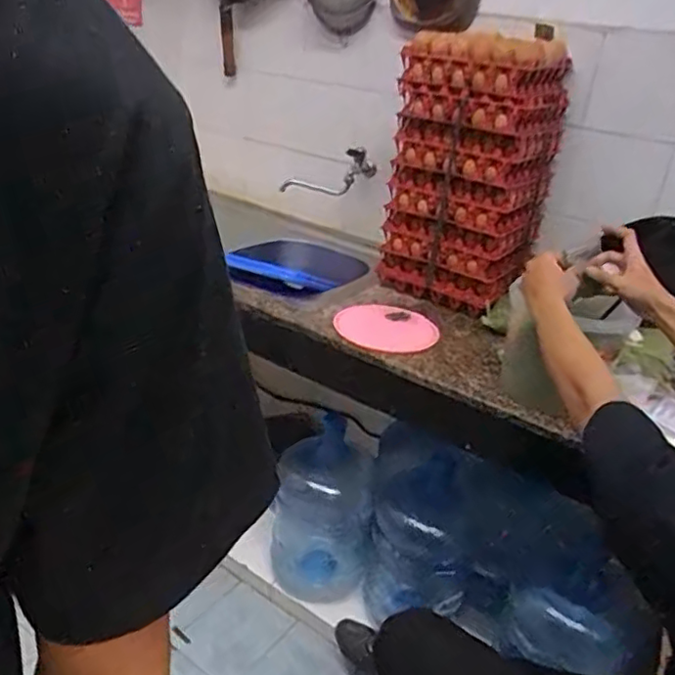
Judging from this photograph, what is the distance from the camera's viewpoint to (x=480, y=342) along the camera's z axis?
51.22 inches

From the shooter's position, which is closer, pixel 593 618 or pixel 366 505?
pixel 593 618

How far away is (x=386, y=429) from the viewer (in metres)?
1.54

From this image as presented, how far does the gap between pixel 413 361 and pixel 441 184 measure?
1.423ft

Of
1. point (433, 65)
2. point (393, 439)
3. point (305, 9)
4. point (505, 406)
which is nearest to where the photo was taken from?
point (505, 406)

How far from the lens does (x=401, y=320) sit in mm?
1329

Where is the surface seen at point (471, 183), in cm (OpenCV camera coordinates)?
(28.4, -32.8, 135.0)

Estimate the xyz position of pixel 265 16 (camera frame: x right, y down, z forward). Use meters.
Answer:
(-0.203, -0.907, 1.790)

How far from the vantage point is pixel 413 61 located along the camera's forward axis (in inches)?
54.62

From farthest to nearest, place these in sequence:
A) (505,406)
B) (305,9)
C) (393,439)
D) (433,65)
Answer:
(305,9)
(393,439)
(433,65)
(505,406)

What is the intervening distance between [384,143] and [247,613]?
127.9cm

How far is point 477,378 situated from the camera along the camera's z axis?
3.890ft

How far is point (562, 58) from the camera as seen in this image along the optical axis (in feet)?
4.75

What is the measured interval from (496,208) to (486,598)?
81.9 centimetres

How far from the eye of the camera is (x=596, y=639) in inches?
45.41

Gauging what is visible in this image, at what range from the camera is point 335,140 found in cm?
178.8

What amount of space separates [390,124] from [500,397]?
895mm

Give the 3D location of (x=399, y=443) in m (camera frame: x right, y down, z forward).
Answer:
(0.148, 0.252, 1.507)

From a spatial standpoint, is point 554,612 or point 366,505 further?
point 366,505

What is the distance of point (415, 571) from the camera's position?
144.1 centimetres

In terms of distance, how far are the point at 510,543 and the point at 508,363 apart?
1.236 ft

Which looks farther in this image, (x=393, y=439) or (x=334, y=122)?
(x=334, y=122)

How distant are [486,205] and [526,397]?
47.5 centimetres
